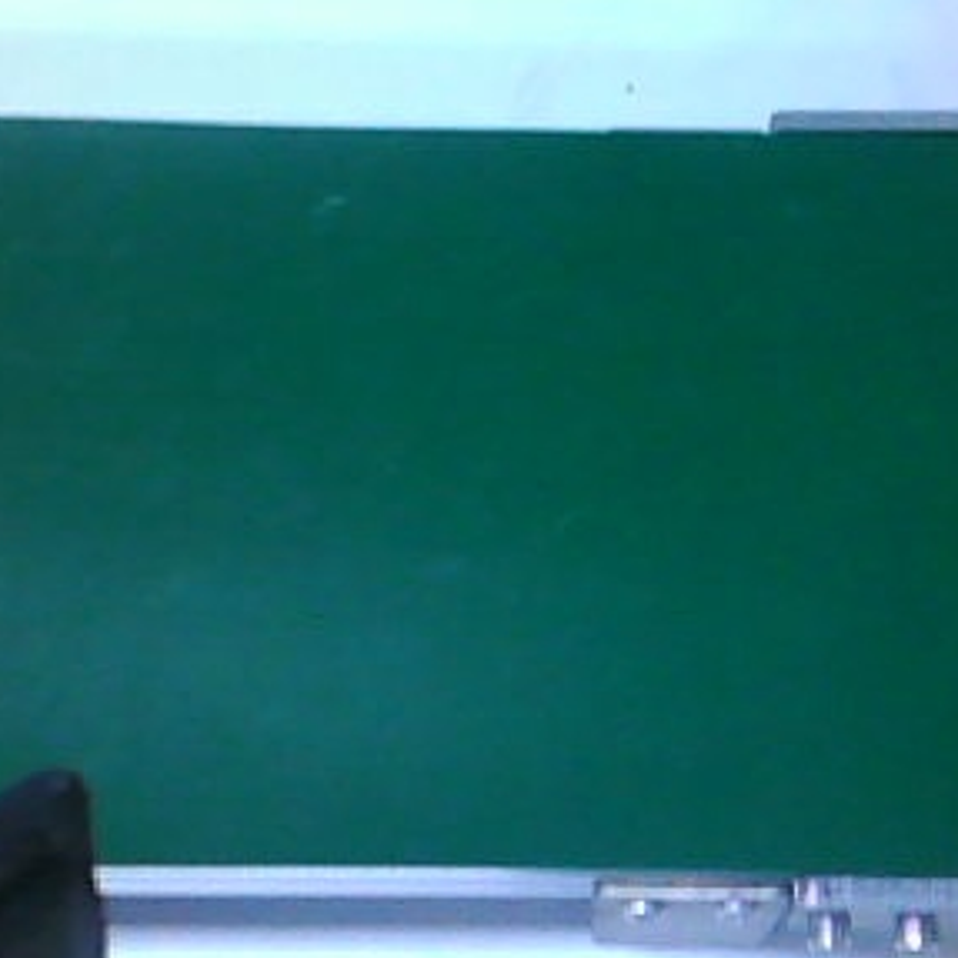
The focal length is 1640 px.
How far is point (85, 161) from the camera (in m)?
0.323
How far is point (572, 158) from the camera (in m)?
0.325
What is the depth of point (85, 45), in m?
0.417
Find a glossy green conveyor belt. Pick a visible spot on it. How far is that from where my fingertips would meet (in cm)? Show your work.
Where the fingertips would meet: at (648, 890), depth ≈ 11.7 cm
Glossy green conveyor belt: at (629, 502), depth ≈ 29.9 cm
Forward = object depth − fingertip depth = 29.9 − 11.7 = 18.2 cm
Right of the fingertips ≈ 0.1 cm
Down from the fingertips ≈ -2.0 cm
Distance = √(forward² + right² + down²) = √(18.2² + 0.1² + (-2.0)²) = 18.3 cm
